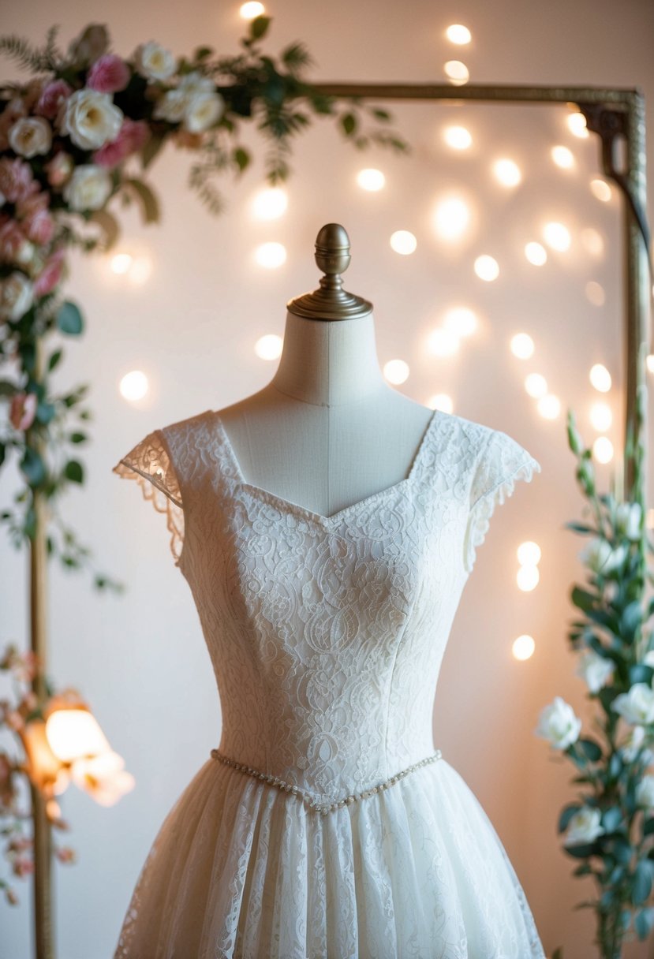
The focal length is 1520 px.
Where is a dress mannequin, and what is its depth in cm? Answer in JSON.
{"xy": [328, 402], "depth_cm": 169.1}
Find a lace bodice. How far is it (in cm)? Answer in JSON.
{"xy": [327, 595], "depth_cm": 162.0}
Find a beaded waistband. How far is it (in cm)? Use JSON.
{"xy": [312, 799], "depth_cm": 163.0}
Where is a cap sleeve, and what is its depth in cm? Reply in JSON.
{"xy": [494, 485], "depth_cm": 170.2}
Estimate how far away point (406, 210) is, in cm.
220.6
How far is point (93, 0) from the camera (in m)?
2.10
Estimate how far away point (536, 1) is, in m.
2.14
